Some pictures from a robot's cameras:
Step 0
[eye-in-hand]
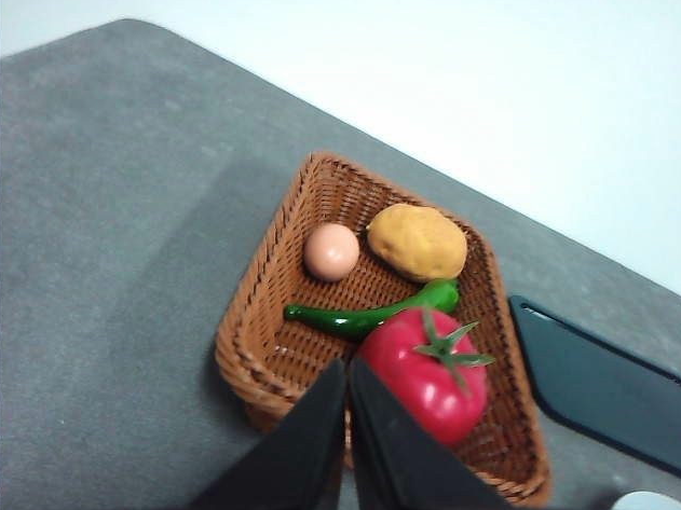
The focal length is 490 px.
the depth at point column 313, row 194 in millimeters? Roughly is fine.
~419 millimetres.
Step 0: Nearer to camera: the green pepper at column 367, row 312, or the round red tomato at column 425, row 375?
The round red tomato.
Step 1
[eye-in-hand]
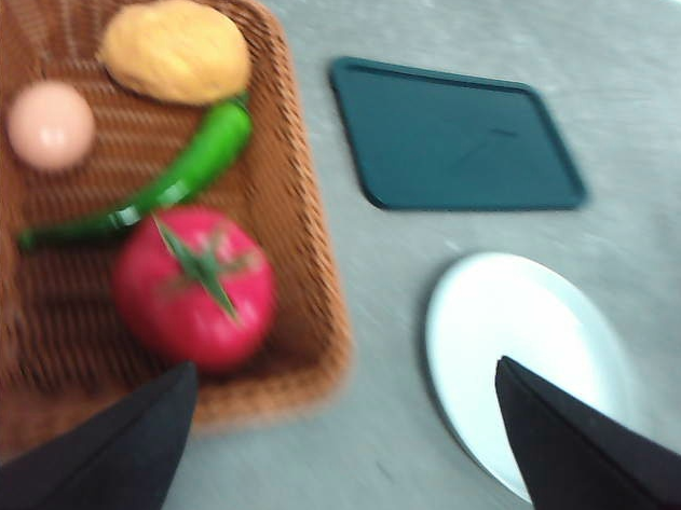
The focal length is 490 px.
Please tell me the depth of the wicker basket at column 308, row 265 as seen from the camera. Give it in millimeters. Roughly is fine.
~291 millimetres.
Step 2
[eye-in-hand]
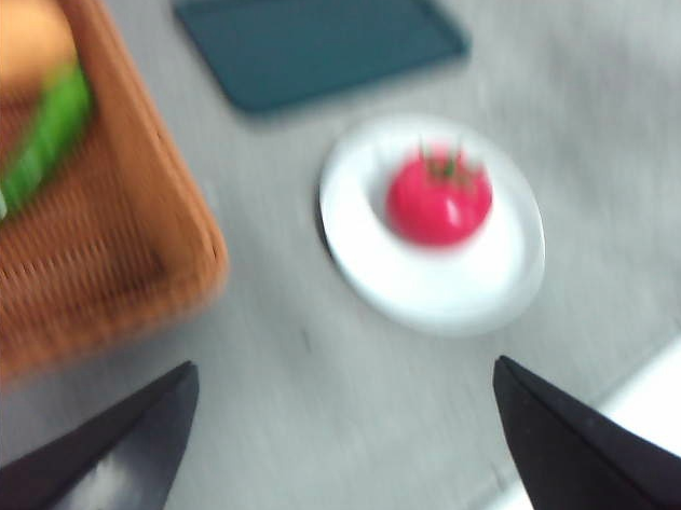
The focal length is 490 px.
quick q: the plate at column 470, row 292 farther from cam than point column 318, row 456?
Yep.
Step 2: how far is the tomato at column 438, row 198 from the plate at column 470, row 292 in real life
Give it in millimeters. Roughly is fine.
~82 millimetres.
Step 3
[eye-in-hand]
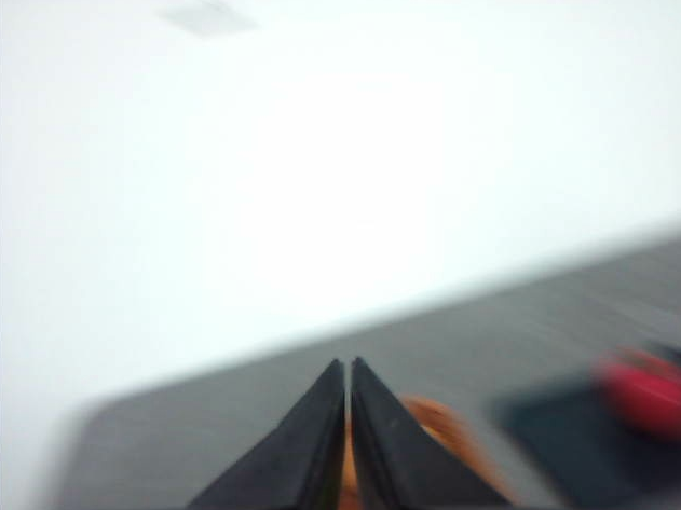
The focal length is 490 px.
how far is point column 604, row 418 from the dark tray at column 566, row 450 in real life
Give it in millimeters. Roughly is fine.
~67 millimetres.
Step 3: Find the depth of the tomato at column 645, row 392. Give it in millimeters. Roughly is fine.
~515 millimetres.
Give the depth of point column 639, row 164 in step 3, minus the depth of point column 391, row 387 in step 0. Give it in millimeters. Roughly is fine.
646 millimetres.
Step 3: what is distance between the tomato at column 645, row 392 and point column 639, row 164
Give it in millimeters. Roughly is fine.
~565 millimetres.
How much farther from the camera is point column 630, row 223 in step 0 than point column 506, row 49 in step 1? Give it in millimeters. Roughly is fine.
224 millimetres.
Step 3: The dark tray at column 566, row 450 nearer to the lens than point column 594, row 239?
Yep.
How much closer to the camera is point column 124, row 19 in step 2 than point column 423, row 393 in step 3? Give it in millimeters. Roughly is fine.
213 millimetres.
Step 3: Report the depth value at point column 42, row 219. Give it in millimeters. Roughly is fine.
~690 millimetres.
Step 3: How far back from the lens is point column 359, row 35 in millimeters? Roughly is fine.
~742 millimetres.
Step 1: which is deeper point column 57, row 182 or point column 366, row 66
Point column 366, row 66.
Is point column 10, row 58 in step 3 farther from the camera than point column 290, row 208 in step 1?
Yep.
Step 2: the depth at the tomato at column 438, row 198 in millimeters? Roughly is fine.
~354 millimetres.
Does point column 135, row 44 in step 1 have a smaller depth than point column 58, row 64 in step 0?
Yep.
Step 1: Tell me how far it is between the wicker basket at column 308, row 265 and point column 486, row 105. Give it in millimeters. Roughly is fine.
~344 millimetres.
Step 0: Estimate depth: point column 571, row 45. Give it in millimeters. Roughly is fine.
~682 millimetres.
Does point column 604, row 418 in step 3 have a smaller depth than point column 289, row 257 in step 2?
Nope.
